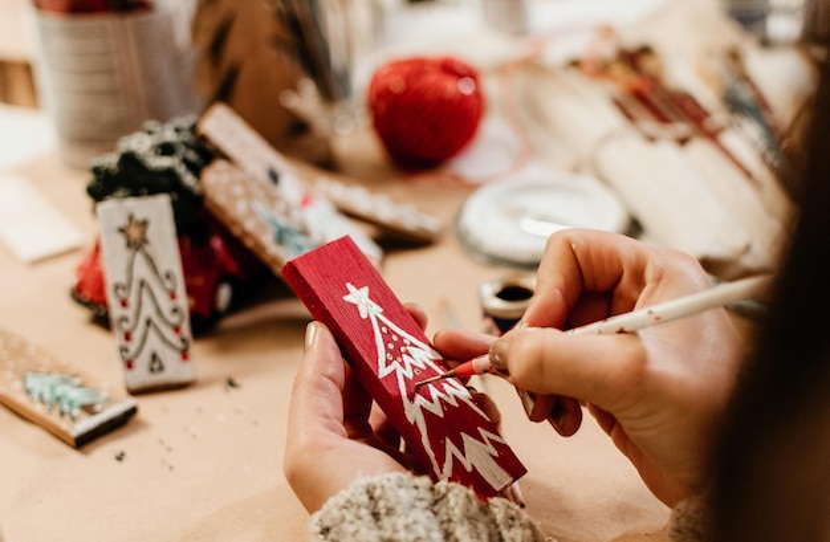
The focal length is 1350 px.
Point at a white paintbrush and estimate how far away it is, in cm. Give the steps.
Position in the image: (641, 317)
Opposite edges: (415, 386), (770, 280)
Size in the image = sqrt((770 - 415)^2 + (386 - 280)^2) = 370 px
True size ≈ 13.4 cm
Depth = focal length * true size / size in the image = 1350 * 13.4 / 370 = 48.9 cm
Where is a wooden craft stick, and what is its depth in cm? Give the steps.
Position in the image: (402, 367)
Opposite edges: (309, 253), (497, 492)
Size in the image = sqrt((497 - 309)^2 + (492 - 253)^2) = 304 px
True size ≈ 12.8 cm
Depth = focal length * true size / size in the image = 1350 * 12.8 / 304 = 56.8 cm
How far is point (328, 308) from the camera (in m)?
0.569
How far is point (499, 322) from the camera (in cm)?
67.7
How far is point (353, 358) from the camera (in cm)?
56.9
